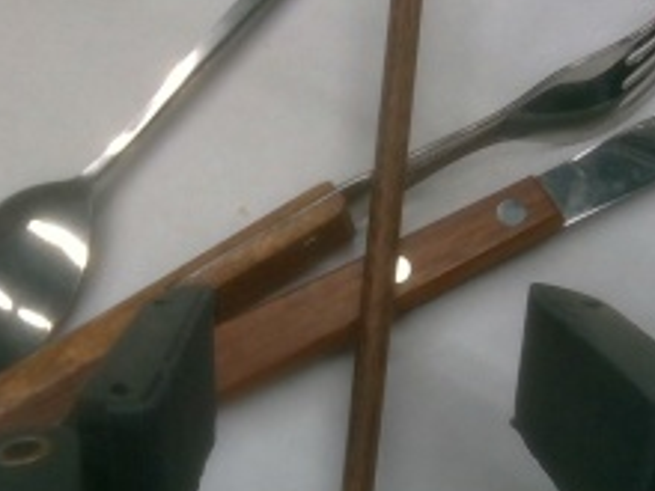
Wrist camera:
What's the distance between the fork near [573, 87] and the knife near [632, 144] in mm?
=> 18 mm
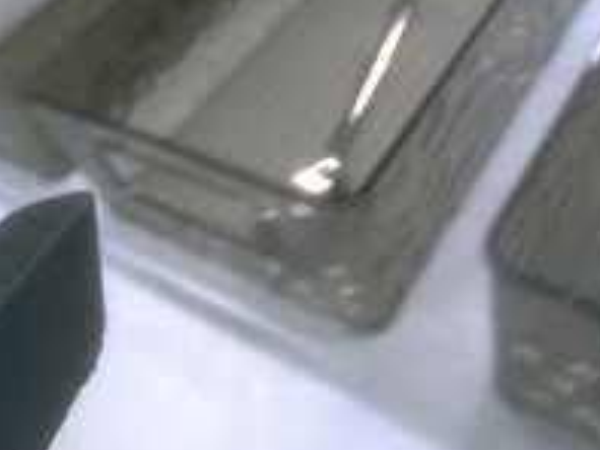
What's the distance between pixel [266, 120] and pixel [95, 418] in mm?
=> 157 mm
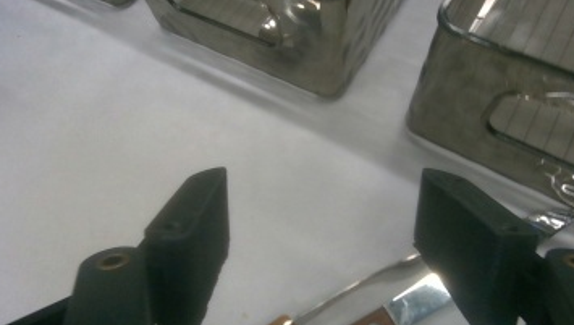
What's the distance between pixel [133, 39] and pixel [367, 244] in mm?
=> 218 mm
